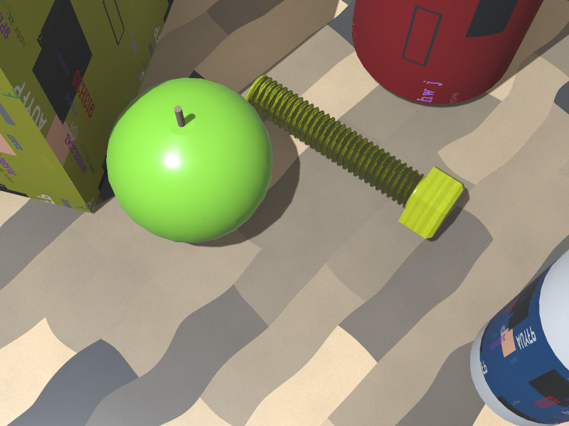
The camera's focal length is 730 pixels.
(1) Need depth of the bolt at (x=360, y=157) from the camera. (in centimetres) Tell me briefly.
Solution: 28.8 centimeters or so.
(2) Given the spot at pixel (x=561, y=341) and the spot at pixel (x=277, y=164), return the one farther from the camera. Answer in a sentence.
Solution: My answer is the spot at pixel (x=277, y=164).
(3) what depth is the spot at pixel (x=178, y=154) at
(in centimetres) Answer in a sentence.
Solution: It's roughly 24.6 centimeters from the lens.
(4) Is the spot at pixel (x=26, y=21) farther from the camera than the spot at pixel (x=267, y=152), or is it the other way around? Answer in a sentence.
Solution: That would be the spot at pixel (x=267, y=152).
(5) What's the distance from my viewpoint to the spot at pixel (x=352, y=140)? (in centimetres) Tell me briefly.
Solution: Looks like 29.2 centimeters.
